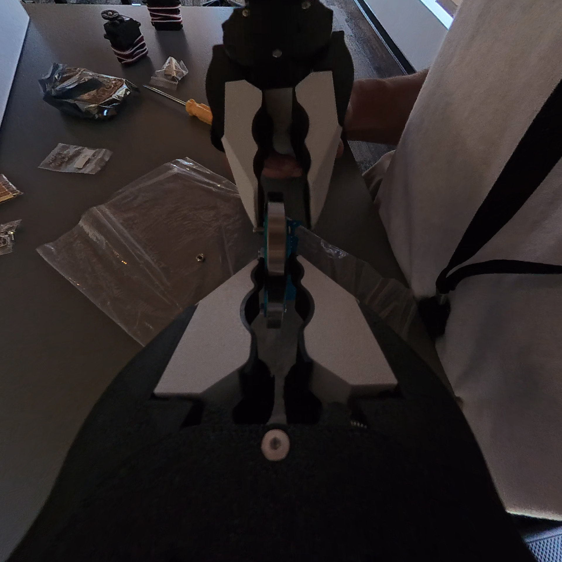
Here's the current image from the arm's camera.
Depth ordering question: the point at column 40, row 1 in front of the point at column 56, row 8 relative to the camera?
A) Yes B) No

B) No

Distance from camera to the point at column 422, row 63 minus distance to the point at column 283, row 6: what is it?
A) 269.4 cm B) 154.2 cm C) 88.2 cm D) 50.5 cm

B) 154.2 cm

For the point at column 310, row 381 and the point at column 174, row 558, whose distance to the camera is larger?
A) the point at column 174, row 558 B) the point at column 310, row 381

B) the point at column 310, row 381

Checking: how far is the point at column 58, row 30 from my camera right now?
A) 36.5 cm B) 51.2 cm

A) 36.5 cm

